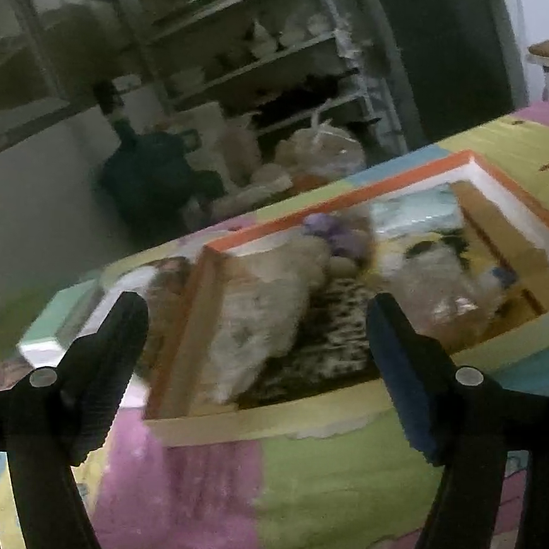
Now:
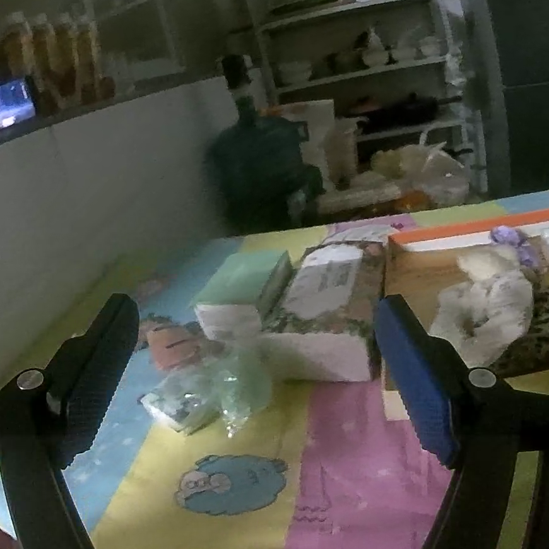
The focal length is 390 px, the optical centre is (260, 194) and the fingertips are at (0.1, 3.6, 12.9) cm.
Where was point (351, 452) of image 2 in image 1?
[136, 479]
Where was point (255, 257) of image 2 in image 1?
[74, 291]
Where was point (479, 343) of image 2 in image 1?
[234, 367]
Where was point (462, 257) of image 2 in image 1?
[257, 260]
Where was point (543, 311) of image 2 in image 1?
[337, 315]
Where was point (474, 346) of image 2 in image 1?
[230, 371]
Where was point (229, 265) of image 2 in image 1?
[53, 302]
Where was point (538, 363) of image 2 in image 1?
[325, 382]
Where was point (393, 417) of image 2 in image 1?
[174, 443]
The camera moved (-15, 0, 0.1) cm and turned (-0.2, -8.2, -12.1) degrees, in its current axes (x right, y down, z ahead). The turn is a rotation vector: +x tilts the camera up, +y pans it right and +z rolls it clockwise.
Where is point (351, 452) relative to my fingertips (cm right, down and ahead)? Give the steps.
In image 1: (136, 479)
Lens distortion: too large to triangulate
Depth by eye ≈ 21.0 cm
Right of the camera ≈ 6.0 cm
Down from the camera ≈ 16.9 cm
From the fingertips = (right, down, depth) − fingertips = (6.0, 16.9, 21.0) − (0.1, 3.6, 12.9) = (5.9, 13.3, 8.1) cm
Between the fingers? no
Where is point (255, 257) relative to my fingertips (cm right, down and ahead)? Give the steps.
In image 1: (74, 291)
Lens distortion: too large to triangulate
Depth by eye ≈ 37.4 cm
Right of the camera = (x − centre x) × depth / focal length = (255 − 260) × 37.4 / 390 = -0.5 cm
Down from the camera = (y − centre y) × depth / focal length = (257 − 194) × 37.4 / 390 = 6.0 cm
From the fingertips = (right, down, depth) − fingertips = (-0.5, 6.0, 37.4) − (0.1, 3.6, 12.9) = (-0.6, 2.4, 24.5) cm
Between the fingers? no
